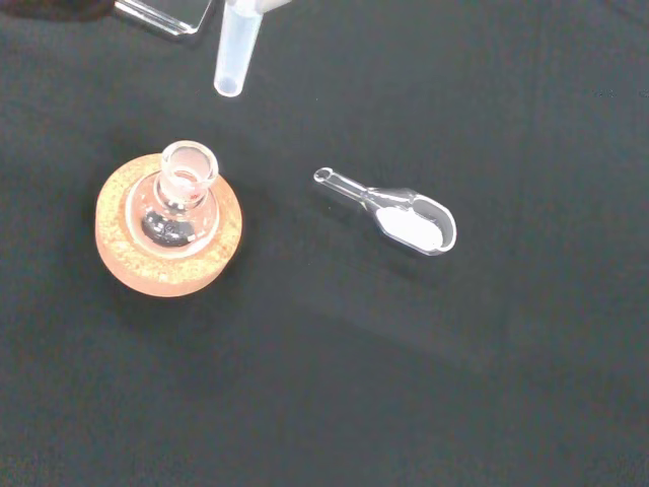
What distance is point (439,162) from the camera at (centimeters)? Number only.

46.8

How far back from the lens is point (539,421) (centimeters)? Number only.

42.3

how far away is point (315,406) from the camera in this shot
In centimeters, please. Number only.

36.9

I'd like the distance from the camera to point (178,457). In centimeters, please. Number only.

33.3

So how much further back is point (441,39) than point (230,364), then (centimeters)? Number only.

15.4

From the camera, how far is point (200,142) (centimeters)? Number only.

40.2

